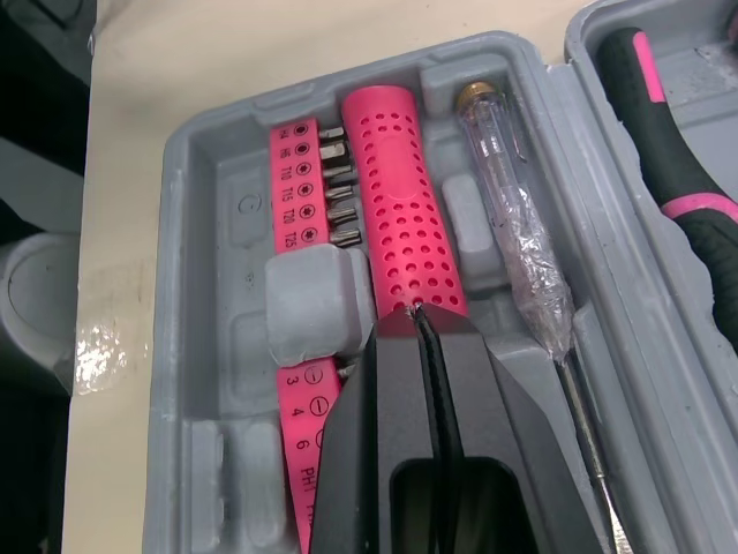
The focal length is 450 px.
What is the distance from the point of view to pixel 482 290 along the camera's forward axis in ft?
0.40

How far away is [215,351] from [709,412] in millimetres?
123

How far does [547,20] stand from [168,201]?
0.479 feet

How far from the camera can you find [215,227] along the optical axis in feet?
0.49

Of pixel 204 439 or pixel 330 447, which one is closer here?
pixel 330 447

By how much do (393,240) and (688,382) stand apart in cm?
7.4

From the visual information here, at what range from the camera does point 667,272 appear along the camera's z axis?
0.10 meters

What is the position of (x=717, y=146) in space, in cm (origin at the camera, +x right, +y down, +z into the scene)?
(9.7, -3.6, 12.3)

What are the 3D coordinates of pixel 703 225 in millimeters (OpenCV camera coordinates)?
(80, -12, 106)

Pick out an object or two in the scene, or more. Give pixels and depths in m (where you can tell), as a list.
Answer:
- pink perforated handle (398, 196): 0.126 m
- clear tester (519, 231)

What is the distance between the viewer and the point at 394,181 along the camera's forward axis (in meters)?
0.13

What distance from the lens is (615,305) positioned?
103 mm

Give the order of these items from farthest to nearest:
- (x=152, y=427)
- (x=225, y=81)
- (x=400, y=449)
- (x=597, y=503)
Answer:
1. (x=225, y=81)
2. (x=152, y=427)
3. (x=597, y=503)
4. (x=400, y=449)

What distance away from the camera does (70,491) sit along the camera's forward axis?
135 millimetres

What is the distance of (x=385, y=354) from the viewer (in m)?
0.07

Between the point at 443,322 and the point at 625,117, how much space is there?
3.30 inches

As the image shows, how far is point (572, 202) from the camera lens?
0.11m

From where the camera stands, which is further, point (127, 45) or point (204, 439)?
point (127, 45)
